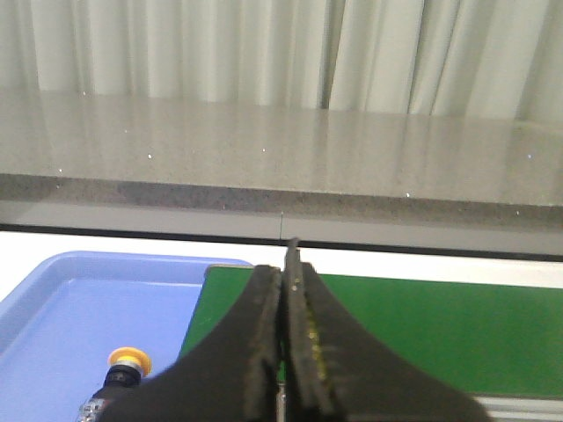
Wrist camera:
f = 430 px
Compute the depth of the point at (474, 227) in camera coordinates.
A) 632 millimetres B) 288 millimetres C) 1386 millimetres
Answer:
A
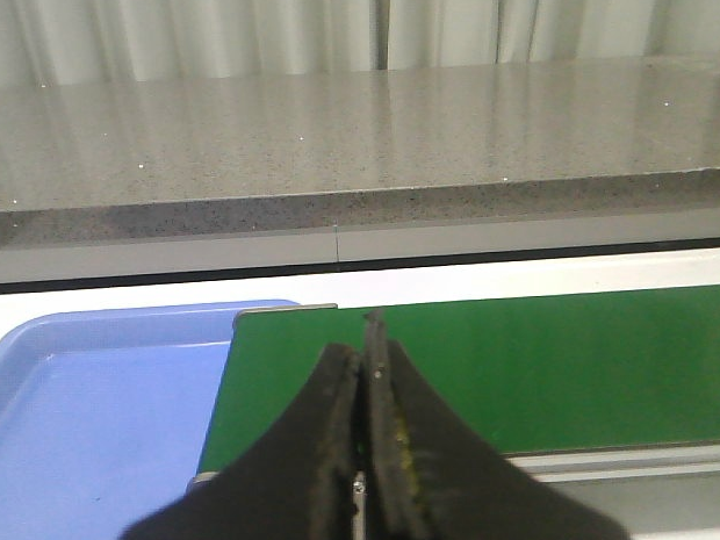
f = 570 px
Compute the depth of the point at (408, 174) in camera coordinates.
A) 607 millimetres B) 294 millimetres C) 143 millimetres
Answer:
A
